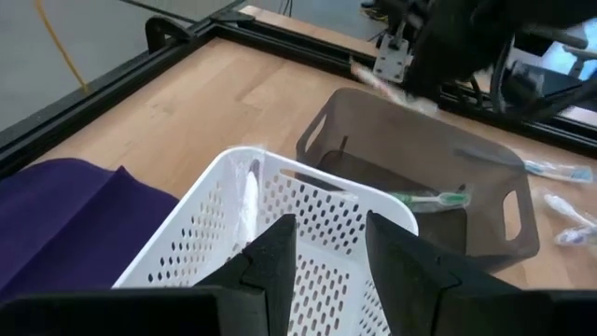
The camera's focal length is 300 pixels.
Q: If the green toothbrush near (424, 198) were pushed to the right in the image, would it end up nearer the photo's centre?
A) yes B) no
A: B) no
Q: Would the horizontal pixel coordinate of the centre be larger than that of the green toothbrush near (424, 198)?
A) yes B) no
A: B) no
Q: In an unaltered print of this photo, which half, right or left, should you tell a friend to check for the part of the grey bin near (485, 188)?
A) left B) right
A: B) right
